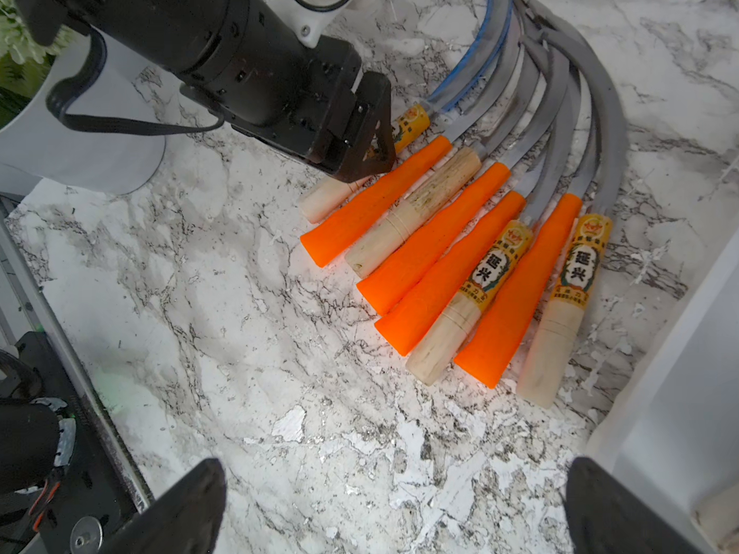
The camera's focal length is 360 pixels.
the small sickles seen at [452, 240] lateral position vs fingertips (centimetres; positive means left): -5.0
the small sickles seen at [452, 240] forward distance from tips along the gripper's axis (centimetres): 19.5
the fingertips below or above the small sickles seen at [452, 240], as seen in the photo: below
